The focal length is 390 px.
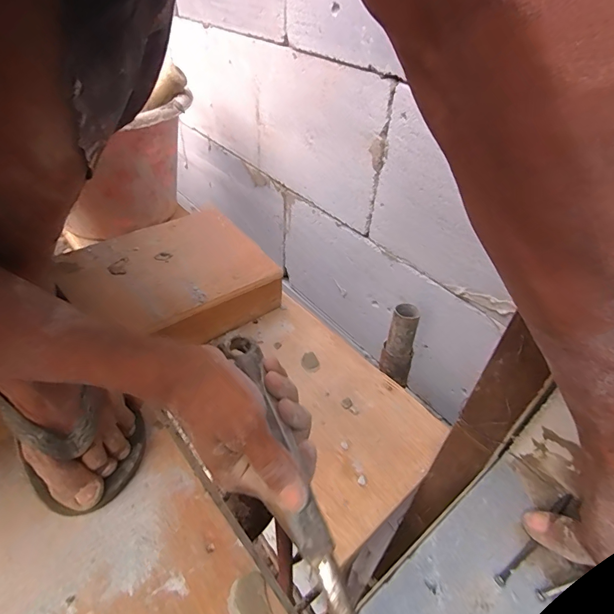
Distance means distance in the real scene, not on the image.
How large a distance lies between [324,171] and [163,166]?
0.236 m

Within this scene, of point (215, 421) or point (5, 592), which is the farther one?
point (5, 592)

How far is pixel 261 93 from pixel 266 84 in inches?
0.82

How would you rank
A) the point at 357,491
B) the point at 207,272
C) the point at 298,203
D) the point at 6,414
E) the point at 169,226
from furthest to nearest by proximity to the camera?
the point at 298,203, the point at 169,226, the point at 207,272, the point at 357,491, the point at 6,414

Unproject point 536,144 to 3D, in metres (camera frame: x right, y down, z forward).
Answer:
(0.072, -0.051, 0.123)

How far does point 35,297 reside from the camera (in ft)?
0.782

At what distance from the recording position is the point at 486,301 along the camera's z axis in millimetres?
438

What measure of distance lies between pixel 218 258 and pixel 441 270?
27.4 centimetres

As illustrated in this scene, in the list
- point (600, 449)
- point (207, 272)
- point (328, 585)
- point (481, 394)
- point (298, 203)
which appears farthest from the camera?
point (298, 203)

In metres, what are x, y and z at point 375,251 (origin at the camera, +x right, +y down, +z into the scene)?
(0.096, -0.078, 0.549)

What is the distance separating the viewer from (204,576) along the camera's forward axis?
301 millimetres

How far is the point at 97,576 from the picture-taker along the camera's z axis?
0.299 m

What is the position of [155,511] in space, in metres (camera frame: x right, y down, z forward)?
(-0.128, 0.173, 0.335)

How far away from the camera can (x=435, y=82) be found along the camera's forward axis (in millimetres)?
137

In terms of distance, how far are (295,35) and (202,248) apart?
300 millimetres

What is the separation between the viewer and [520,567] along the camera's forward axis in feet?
0.842

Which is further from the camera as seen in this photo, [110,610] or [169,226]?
[169,226]

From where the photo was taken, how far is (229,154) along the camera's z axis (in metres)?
0.761

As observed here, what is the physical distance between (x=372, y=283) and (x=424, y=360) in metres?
0.133

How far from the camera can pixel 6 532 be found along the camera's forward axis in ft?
1.055

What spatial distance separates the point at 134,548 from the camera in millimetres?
313

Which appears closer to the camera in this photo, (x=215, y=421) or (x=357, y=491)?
(x=215, y=421)

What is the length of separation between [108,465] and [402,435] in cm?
27.8
